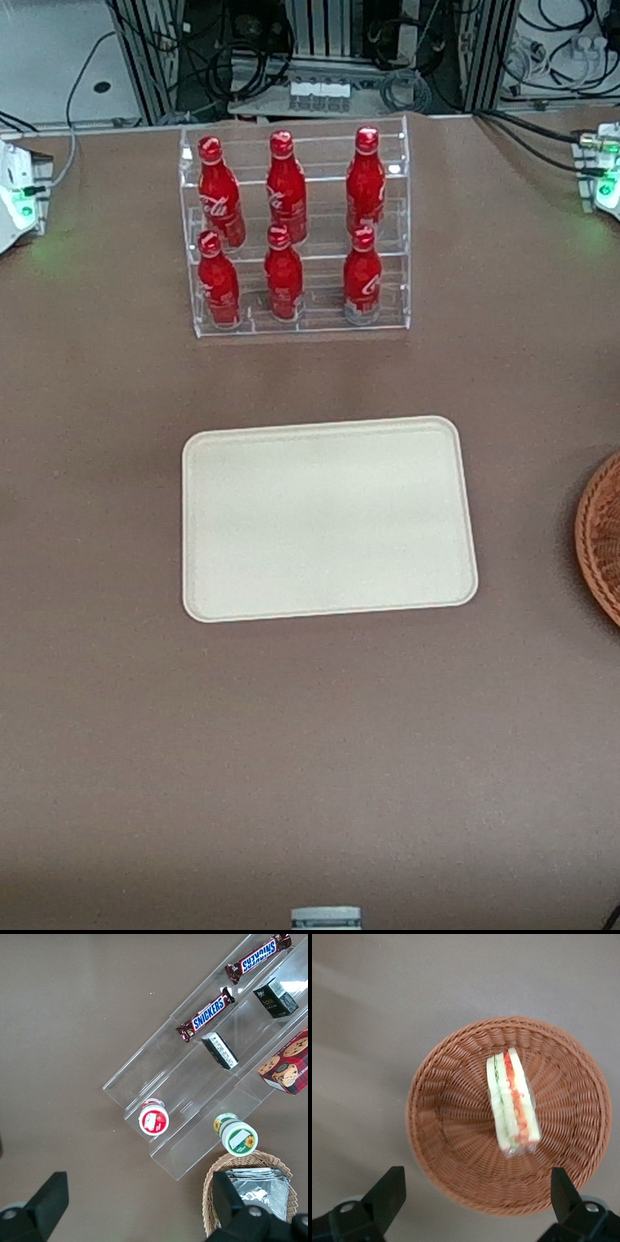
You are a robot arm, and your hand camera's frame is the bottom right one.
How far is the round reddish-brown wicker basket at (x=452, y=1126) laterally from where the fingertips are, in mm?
61 millimetres left.

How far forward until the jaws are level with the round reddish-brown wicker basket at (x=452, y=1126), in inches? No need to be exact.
9 inches.

